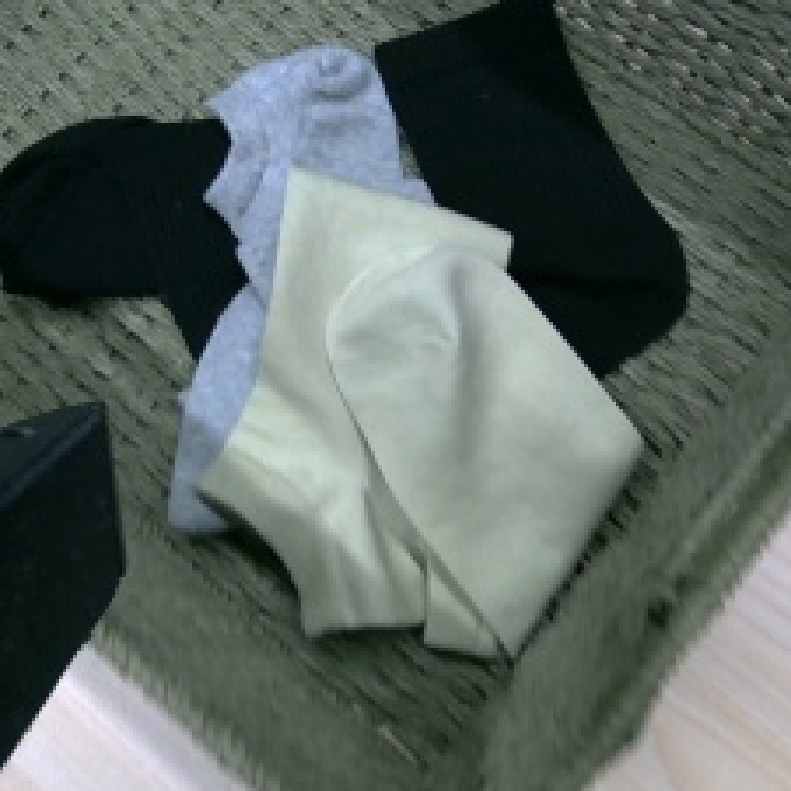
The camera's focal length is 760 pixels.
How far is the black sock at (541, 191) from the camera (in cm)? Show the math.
Physical size ≈ 14.7 cm
Opposite edges: (453, 24), (628, 355)
Apparent size = √((628 - 453)² + (355 - 24)²) = 374 px
Distance from the camera = focal length × physical size / apparent size = 760 × 14.7 / 374 = 29.9 cm
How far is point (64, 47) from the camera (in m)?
0.313
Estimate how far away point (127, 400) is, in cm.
27.7
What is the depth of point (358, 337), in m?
0.250
